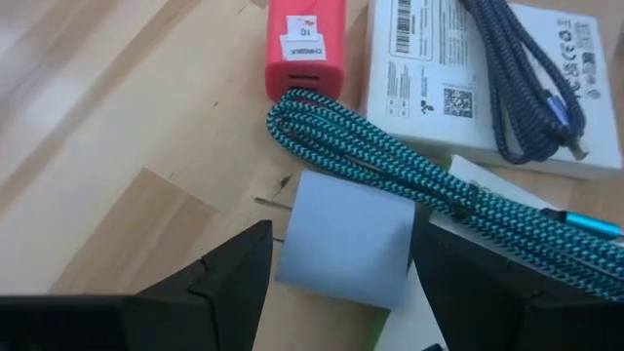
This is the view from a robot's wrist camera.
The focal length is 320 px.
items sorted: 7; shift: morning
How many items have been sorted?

7 items have been sorted.

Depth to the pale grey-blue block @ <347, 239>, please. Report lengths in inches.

4.4

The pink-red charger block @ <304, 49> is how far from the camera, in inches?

4.8

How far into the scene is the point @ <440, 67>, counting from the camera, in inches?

5.3

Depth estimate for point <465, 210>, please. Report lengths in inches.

4.4

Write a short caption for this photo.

A gripper reaches around a pale block among braided cables and boxes on a wooden surface.

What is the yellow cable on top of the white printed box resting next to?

The cable on the white printed box is dark blue, not yellow, and it lies beside a printed QR code.

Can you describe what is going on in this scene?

A dark gripper has its fingers on either side of a pale grey-blue block above a wooden surface. Around it are a teal and black braided cable, a pink-red block with a label, and a white printed box with a dark blue cable lying on it.

